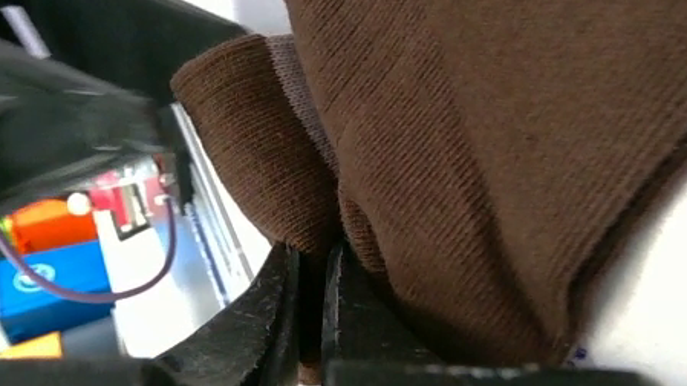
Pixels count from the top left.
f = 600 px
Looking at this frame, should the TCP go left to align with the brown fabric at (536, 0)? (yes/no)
no
